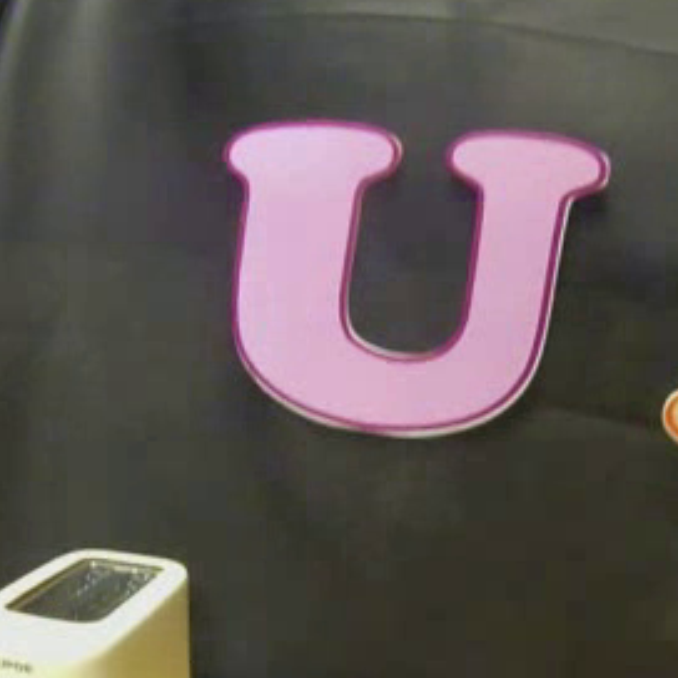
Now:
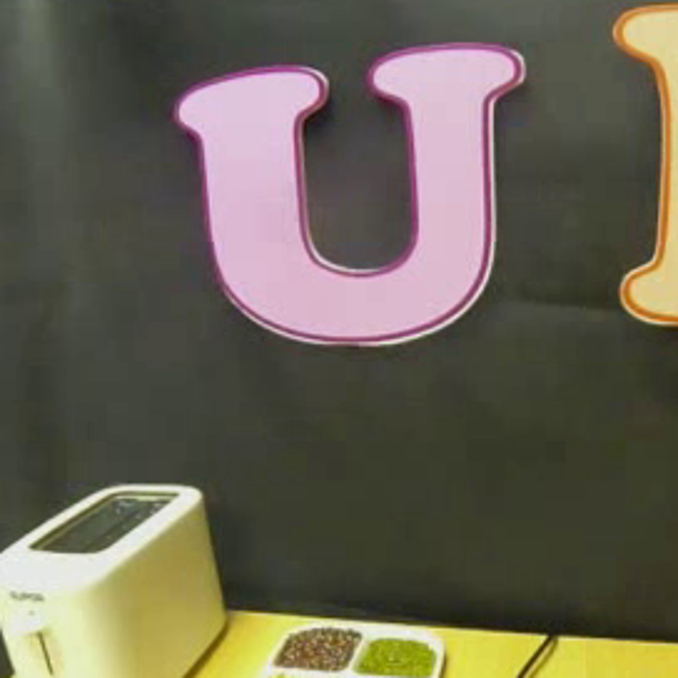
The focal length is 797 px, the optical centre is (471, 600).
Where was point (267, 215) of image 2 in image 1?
[307, 280]
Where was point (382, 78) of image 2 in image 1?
[462, 157]
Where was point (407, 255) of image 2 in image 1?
[450, 346]
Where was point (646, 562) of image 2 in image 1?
[634, 672]
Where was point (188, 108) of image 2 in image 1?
[242, 149]
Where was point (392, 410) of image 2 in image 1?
[402, 502]
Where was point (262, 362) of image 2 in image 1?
[266, 436]
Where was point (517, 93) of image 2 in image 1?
[594, 196]
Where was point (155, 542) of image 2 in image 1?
[150, 618]
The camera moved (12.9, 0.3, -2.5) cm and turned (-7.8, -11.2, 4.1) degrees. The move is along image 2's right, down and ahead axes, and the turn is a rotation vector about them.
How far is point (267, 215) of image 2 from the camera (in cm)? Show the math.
In image 1: (307, 280)
Lens distortion: too large to triangulate
Depth: about 57.9 cm
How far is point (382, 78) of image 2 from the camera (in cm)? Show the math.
In image 1: (462, 157)
Lens distortion: too large to triangulate
Depth: about 49.6 cm
